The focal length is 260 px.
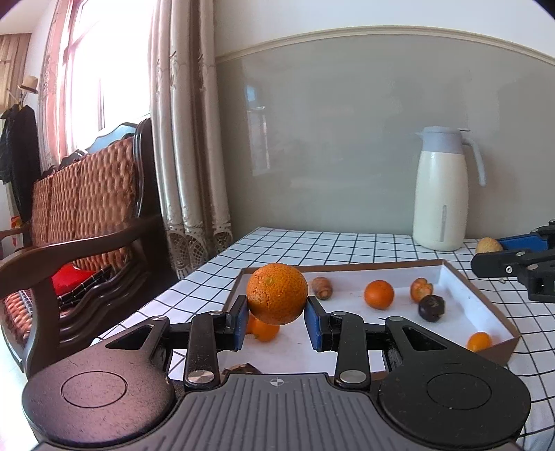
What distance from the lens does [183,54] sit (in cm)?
56.3

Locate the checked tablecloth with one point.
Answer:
(295,246)

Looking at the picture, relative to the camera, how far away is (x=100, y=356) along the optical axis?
0.197ft

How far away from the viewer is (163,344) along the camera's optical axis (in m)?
0.081

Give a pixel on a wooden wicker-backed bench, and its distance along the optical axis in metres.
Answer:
(87, 215), 0.866 metres

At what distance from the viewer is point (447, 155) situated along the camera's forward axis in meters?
0.440

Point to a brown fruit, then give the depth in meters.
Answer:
(322, 287), 0.365 meters

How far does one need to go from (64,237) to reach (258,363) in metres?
1.281

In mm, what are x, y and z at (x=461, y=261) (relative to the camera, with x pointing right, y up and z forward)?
(385, -45, 444)

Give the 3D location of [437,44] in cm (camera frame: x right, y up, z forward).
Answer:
(41.8, 50.8, 43.1)

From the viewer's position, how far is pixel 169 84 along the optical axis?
595 millimetres

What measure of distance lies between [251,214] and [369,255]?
0.398m

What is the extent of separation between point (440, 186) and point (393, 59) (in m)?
0.356

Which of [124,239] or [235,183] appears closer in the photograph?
[124,239]

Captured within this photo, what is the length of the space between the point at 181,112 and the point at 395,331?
28.20 inches

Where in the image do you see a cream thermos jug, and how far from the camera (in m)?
(442, 191), 0.460 m

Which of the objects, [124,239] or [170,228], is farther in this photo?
[170,228]

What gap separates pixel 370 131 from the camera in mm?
588

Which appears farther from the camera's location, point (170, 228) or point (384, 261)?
point (170, 228)

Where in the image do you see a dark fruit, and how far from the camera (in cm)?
(431,307), 28.7 cm

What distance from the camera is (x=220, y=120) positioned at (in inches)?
28.83

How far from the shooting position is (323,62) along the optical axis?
0.570m

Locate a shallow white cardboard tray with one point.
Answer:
(486, 295)
